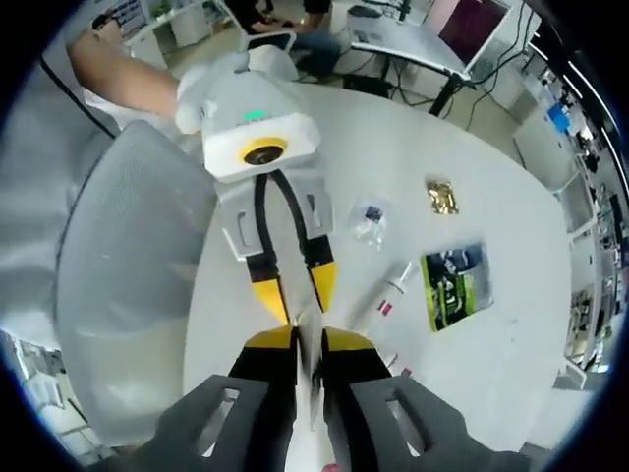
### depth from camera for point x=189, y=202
10.4 inches.

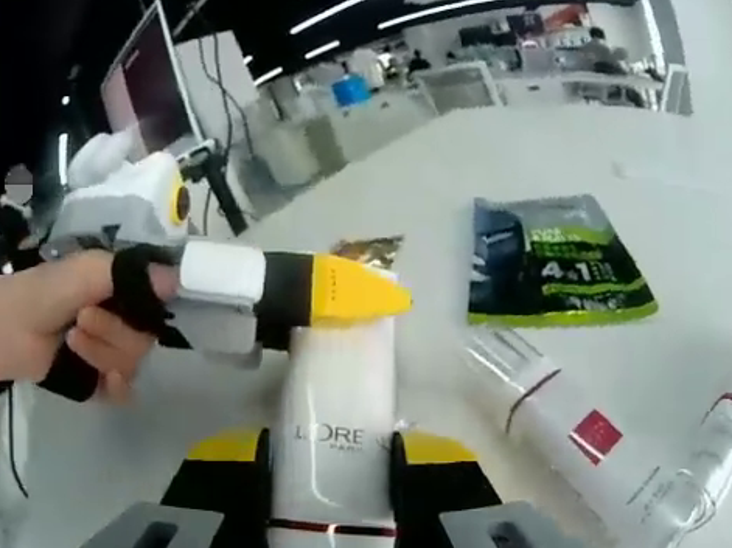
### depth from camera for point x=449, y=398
5.5 inches.

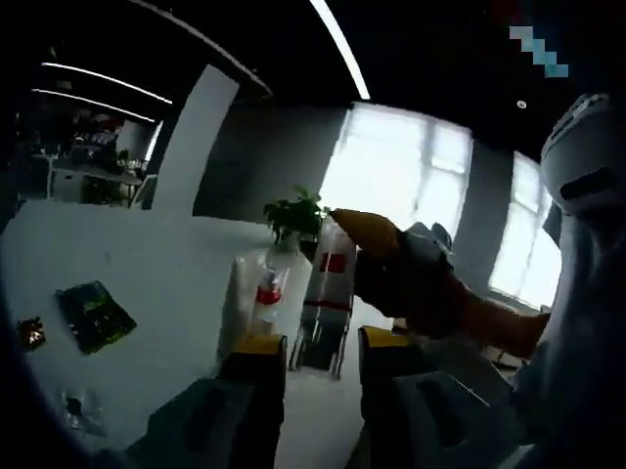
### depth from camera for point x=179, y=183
91.6 inches.

